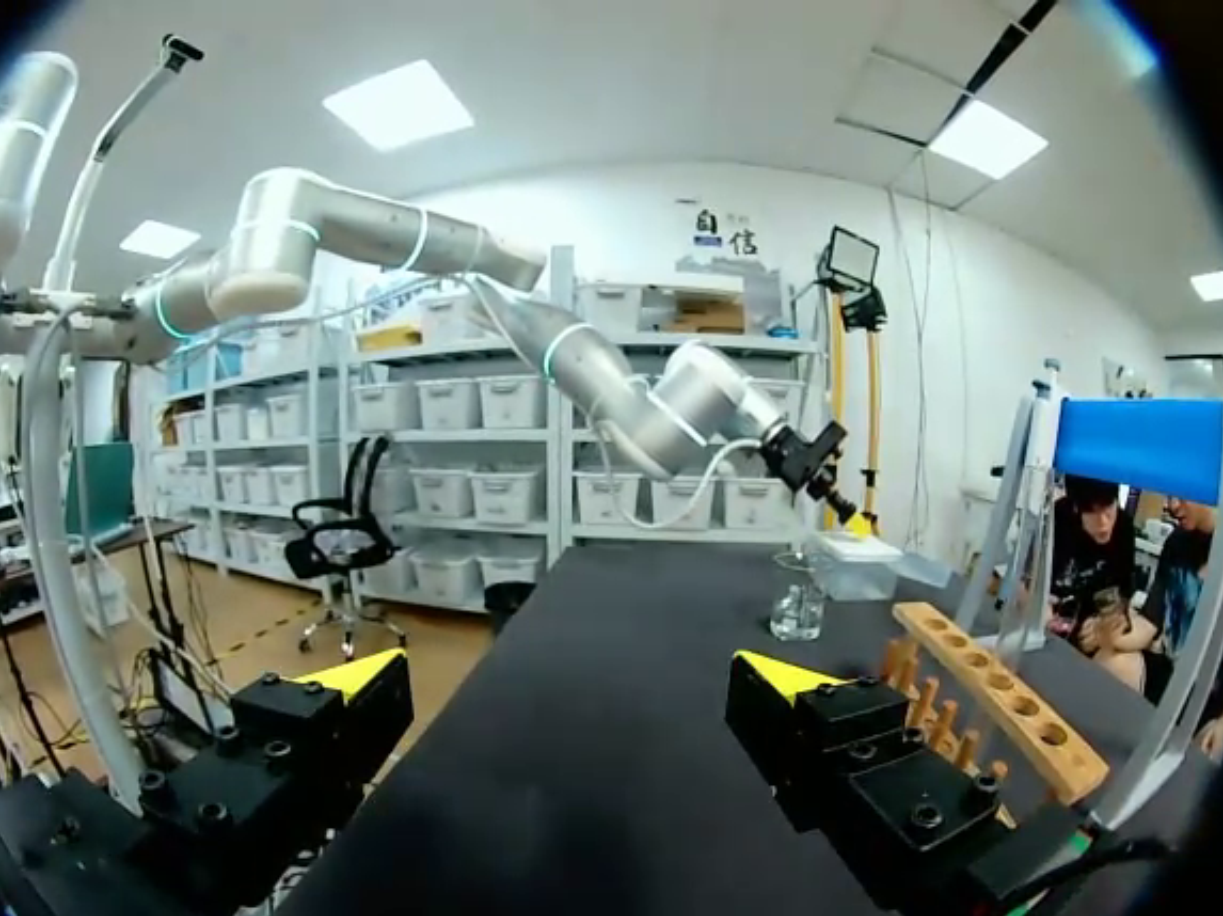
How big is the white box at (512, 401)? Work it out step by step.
Actual size ≈ 28.6 cm
Opposite edges: (482, 403), (544, 400)
Apparent size = √((544 − 482)² + (403 − 400)²) = 62 px
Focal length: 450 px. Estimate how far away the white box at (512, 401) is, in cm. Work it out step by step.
Distance = focal length × actual size ÷ apparent size = 450 × 28.6 ÷ 62 = 207.6 cm
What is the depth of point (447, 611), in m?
2.322
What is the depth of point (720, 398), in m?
0.534
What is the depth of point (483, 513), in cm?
201.2
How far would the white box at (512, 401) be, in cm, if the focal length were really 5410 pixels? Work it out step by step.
Distance = focal length × actual size ÷ apparent size = 5410 × 28.6 ÷ 62 = 2495.6 cm
